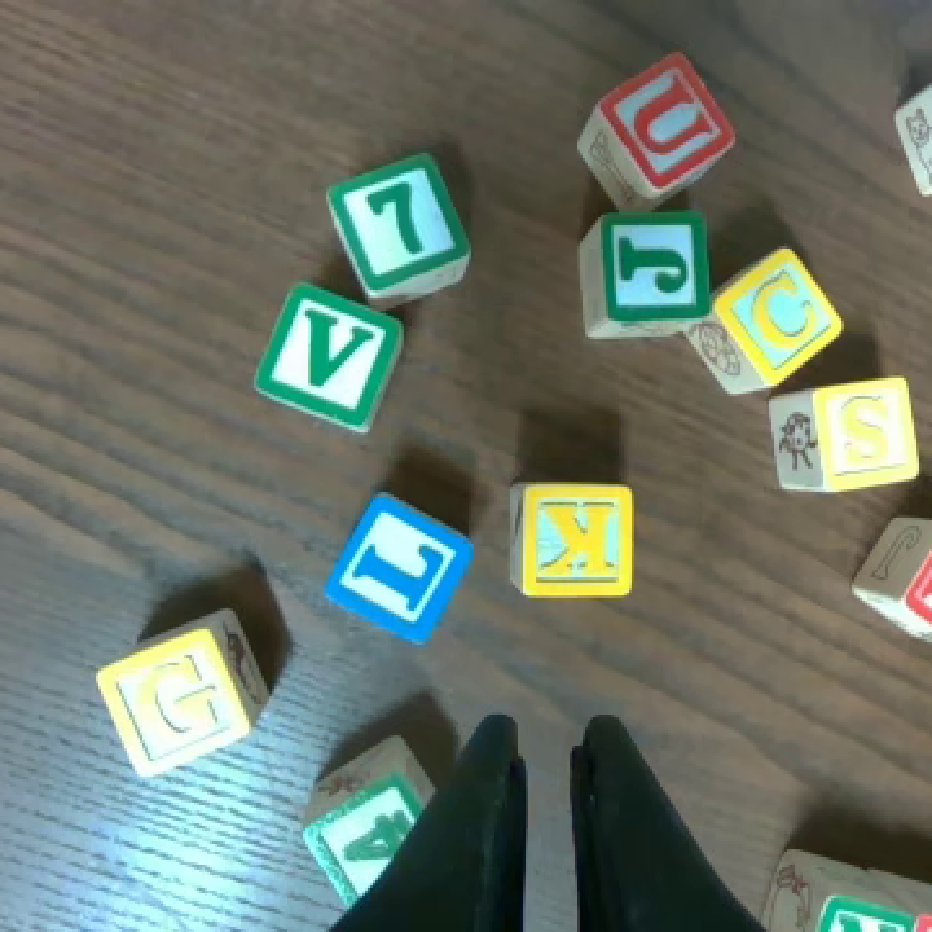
the yellow cube at pixel (573, 519) width, estimated:
0.032 meters
the green-framed cube at pixel (337, 340) grasp width:
0.031 meters
the block at pixel (658, 138) width across:
0.039 meters
